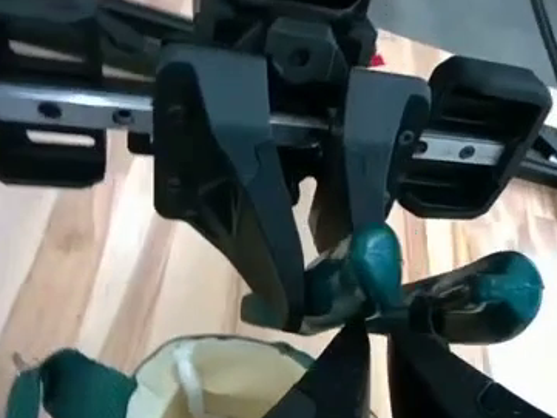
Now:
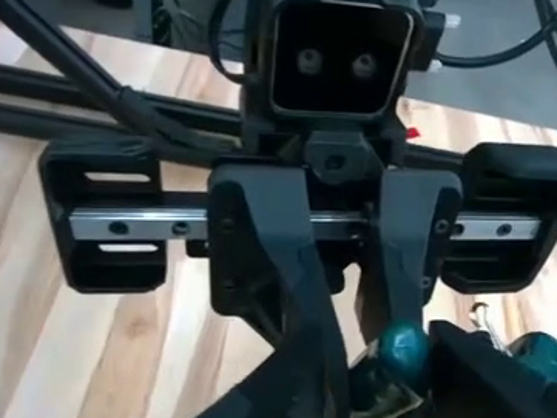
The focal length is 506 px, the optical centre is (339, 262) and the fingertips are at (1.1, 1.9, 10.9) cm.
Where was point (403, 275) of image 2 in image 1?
[366, 182]
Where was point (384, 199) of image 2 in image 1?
[350, 102]
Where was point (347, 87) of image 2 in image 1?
out of view
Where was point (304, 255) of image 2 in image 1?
[262, 151]
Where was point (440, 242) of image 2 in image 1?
[404, 156]
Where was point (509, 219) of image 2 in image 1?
[473, 141]
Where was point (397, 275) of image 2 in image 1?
[360, 182]
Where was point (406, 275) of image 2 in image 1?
[369, 182]
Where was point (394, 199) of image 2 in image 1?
[360, 103]
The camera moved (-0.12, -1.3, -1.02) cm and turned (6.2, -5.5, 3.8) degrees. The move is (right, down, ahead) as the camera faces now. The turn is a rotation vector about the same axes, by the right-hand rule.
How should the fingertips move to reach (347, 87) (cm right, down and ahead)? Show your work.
Match in image 1: out of view, so can't triangulate
Depth ≈ 17.7 cm
Right of the camera = (x − centre x) × depth ÷ focal length = (347 − 339) × 17.7 ÷ 506 = 0.3 cm
Down from the camera = (y − centre y) × depth ÷ focal length = (87 − 262) × 17.7 ÷ 506 = -6.1 cm
Offset = (right, down, depth) − fingertips = (0.3, -6.1, 17.7) − (1.1, 1.9, 10.9) = (-0.8, -8.0, 6.8) cm
Between the fingers? no
